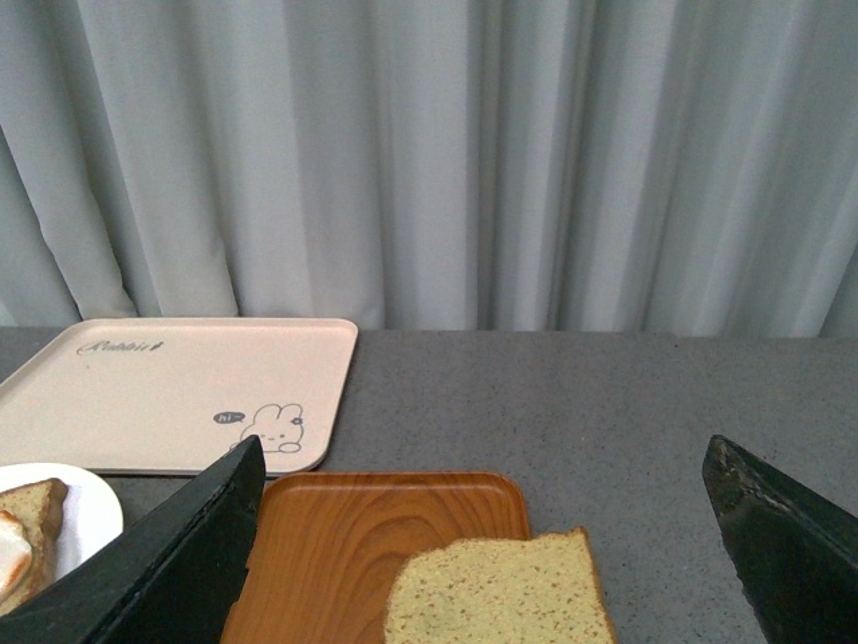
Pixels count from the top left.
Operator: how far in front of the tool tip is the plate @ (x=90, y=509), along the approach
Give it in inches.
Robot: About 8.1in along the axis.
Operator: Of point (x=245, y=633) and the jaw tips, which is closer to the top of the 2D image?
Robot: The jaw tips are closer to the top edge than point (x=245, y=633).
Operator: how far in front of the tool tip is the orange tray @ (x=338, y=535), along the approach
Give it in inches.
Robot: About 8.0in along the axis.
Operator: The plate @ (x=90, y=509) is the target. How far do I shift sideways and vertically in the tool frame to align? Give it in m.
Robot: It's 0.269m to the left and 0.254m down.
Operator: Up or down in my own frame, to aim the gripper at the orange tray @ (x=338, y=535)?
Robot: You'd move down.
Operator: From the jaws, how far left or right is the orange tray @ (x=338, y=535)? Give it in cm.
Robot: I'd say 8.0cm to the left.
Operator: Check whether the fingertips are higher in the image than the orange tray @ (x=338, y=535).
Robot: Yes.
